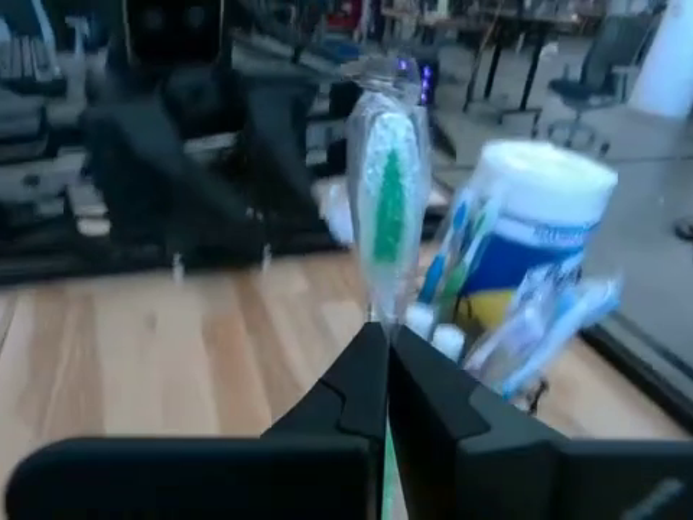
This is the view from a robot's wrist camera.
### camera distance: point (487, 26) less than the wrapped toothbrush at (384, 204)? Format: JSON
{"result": false}

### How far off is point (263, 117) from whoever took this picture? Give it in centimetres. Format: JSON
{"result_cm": 20.3}

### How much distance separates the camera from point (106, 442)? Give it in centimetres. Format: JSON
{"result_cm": 3.5}

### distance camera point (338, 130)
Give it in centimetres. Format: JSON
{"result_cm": 25.4}

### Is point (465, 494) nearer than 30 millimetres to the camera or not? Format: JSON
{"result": false}

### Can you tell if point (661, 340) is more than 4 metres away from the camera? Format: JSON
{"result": false}

